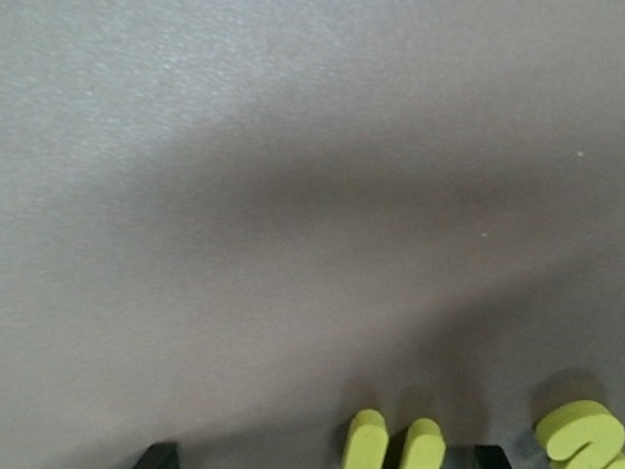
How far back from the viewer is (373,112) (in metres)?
0.131

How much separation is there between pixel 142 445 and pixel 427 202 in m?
0.091

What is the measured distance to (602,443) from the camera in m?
0.138

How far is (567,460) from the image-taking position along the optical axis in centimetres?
14.0

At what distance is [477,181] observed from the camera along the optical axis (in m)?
0.133

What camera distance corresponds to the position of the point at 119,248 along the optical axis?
0.453ft

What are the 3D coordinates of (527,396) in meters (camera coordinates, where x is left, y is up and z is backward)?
(-0.054, -0.041, -0.144)

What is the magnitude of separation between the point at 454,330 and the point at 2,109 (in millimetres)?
113

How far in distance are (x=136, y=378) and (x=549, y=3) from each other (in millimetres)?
127

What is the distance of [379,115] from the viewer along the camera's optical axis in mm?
131

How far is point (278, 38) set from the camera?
128 mm

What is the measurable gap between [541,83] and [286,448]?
106 mm

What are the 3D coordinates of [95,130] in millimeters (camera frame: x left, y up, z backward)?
(47, 23, -133)

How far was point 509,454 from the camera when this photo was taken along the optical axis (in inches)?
5.81

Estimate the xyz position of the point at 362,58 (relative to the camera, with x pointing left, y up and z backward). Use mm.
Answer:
(-11, 38, -128)

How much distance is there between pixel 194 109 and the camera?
0.131 metres

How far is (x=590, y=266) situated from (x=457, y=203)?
36 millimetres
